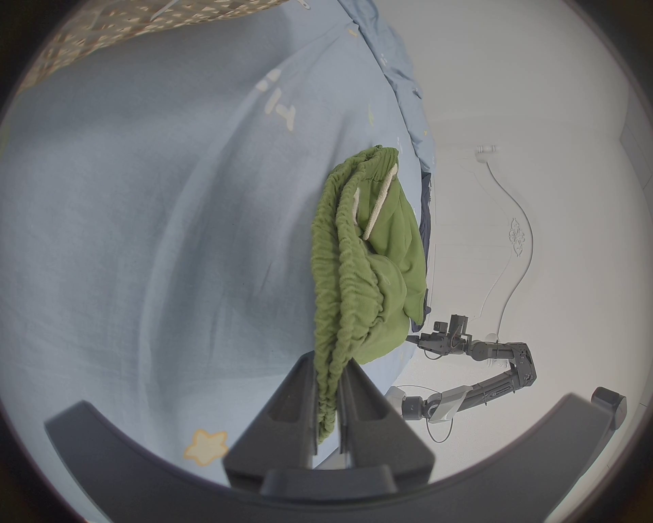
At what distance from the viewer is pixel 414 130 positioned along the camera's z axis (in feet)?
1.783

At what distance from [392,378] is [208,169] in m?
0.648

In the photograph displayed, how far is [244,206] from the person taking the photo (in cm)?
9.4

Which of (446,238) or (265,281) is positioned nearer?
(265,281)

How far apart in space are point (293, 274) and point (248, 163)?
0.264 feet

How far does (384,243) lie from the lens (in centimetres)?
19.0

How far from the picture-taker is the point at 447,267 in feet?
2.975

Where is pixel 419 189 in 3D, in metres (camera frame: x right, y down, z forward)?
(0.374, -0.292, 0.630)

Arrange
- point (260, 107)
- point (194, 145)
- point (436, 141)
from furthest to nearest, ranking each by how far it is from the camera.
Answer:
point (436, 141)
point (260, 107)
point (194, 145)

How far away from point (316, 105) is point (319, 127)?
0.081ft

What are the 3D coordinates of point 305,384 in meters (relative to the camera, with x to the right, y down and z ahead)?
(-0.008, 0.049, 0.062)

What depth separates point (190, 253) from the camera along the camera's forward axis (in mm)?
71

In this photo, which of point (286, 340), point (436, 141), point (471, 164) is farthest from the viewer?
point (436, 141)

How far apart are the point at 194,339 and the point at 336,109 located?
242 millimetres

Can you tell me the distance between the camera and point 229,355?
0.292ft

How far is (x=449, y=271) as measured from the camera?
897mm

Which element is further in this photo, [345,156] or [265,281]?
[345,156]

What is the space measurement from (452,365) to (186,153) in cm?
115.9

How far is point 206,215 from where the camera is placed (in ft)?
0.248

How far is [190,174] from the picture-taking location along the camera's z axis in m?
0.066

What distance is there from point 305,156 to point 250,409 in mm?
197

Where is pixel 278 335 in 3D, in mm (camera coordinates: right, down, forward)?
(-35, 53, 119)
